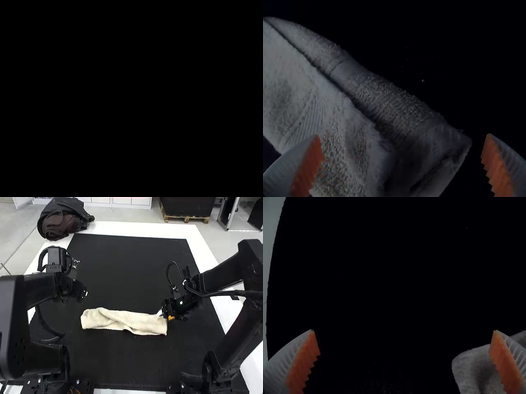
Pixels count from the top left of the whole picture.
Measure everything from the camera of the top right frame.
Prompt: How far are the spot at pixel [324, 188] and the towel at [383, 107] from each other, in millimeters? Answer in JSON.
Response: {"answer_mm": 57}

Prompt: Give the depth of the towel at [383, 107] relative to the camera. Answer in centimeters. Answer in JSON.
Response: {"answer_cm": 11.3}

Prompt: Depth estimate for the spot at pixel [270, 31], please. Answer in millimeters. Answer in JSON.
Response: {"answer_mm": 176}

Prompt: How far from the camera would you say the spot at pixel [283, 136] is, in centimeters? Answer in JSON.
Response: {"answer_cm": 14.2}

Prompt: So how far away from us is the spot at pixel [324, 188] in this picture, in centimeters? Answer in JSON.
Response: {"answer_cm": 11.8}

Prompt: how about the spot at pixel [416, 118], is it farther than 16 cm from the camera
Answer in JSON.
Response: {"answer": false}

